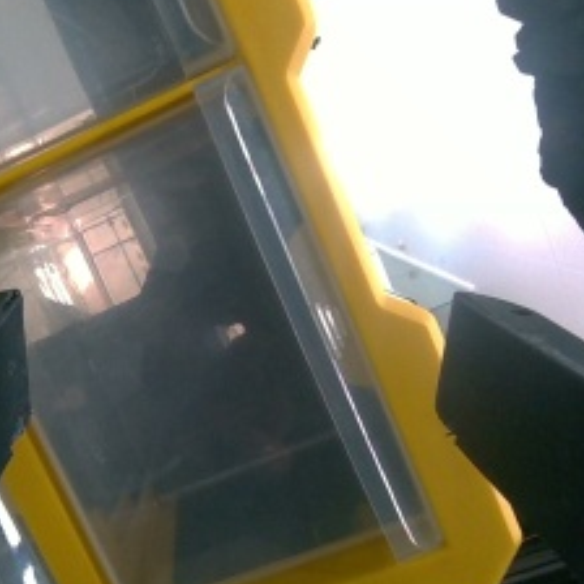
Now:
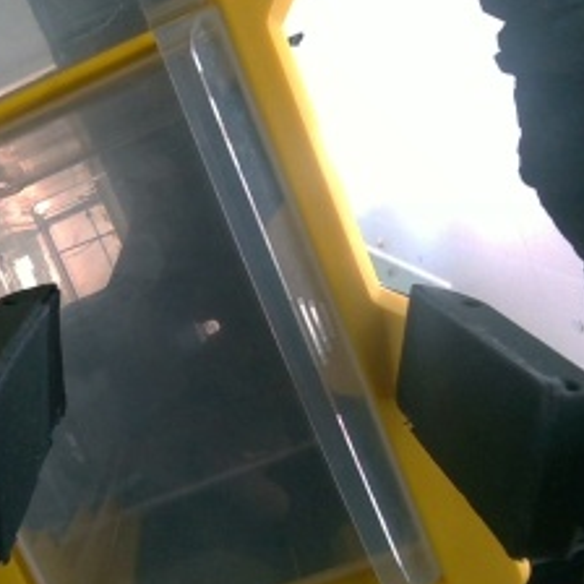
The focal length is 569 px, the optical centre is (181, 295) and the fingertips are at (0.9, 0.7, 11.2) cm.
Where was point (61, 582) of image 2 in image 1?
[114, 555]
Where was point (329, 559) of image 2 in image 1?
[347, 529]
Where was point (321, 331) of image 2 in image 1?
[335, 331]
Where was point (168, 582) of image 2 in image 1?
[208, 552]
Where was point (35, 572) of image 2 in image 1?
[95, 547]
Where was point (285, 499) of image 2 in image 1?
[309, 481]
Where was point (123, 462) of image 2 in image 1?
[159, 453]
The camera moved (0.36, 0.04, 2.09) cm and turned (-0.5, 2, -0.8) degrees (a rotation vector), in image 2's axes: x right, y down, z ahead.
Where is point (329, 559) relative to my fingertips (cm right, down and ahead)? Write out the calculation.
Same point in image 1: (347, 529)
Lens distortion: small
Without the rotation = (347, 529) rotated by (0.5, -2, 0.8) degrees = (322, 523)
Parallax in y = 523 - 559 = -36 px
Pixels from centre = 523 - 295 = 228 px
Depth = (focal length * move down - pixels from centre * move ahead) / parallax = (569 * 0.04 - 228 * 2.09) / (-36) = (22.76 - 476.52) / (-36) = -453.76 / (-36) = 12.6 cm
Right of the camera = (x - centre x) * depth / focal length = (329 - 181) * 12.6 / 569 = 3.3 cm
Down from the camera = (y - centre y) * depth / focal length = (559 - 295) * 12.6 / 569 = 5.8 cm
From the fingertips = (right, down, depth) - fingertips = (3.3, 5.8, 12.6) - (0.9, 0.7, 11.2) = (2.4, 5.1, 1.4) cm
Between the fingers? no
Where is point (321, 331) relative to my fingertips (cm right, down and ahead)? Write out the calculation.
Same point in image 1: (335, 331)
Lens distortion: small
Without the rotation = (335, 331) rotated by (0.5, -2, 0.8) degrees = (313, 328)
Parallax in x = 313 - 321 = -8 px, too small to triangulate
Estimated depth ≈ 10.5 cm
Right of the camera = (x - centre x) * depth / focal length = (321 - 181) * 10.5 / 569 = 2.6 cm
Down from the camera = (y - centre y) * depth / focal length = (331 - 295) * 10.5 / 569 = 0.7 cm
From the fingertips = (right, down, depth) - fingertips = (2.6, 0.7, 10.5) - (0.9, 0.7, 11.2) = (1.7, 0.0, -0.7) cm
Between the fingers? yes
